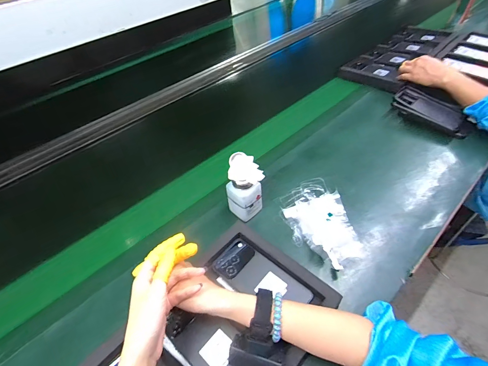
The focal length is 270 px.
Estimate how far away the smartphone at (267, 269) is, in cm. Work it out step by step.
Edge pixels: (230, 242), (308, 303)
Physical span across the line of sight ≈ 16.3 cm
Span in the image = √((308 - 230)² + (303 - 242)²) = 99 px
Distance from the camera = focal length × physical span / span in the image = 270 × 16.3 / 99 = 44.5 cm
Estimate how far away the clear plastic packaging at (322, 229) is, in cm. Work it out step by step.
Edge pixels: (303, 182), (343, 269)
Physical span across the line of sight ≈ 18.8 cm
Span in the image = √((343 - 303)² + (269 - 182)²) = 96 px
Distance from the camera = focal length × physical span / span in the image = 270 × 18.8 / 96 = 52.9 cm
